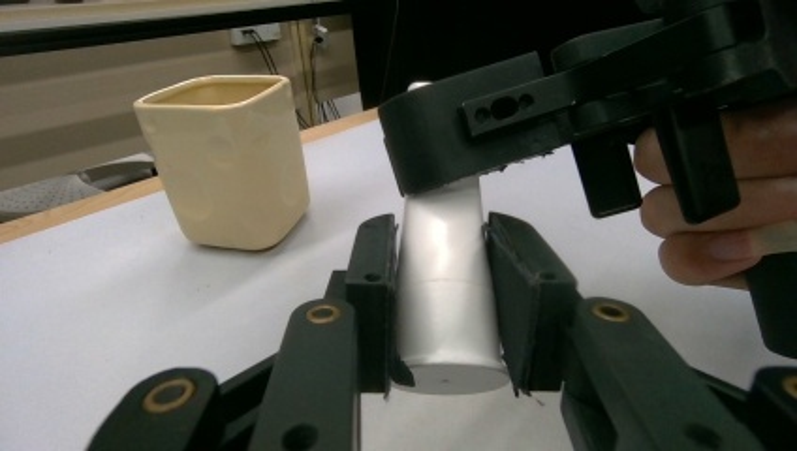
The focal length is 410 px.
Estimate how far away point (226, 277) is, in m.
0.280
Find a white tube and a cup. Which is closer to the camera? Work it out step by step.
White tube: at (450, 348), depth ≈ 7.3 cm
Cup: at (217, 121), depth ≈ 24.0 cm
Compare the depths: 7.3 < 24.0
Answer: white tube
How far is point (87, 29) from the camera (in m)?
0.846
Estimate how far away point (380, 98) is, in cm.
153.9
